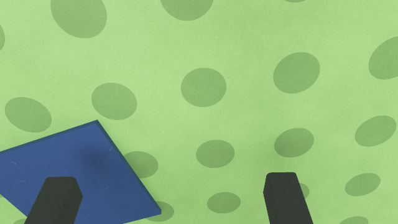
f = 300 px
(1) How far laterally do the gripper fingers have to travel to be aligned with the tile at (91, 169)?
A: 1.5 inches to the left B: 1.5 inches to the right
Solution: A
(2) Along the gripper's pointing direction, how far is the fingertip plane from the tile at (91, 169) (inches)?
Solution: 0.8 inches
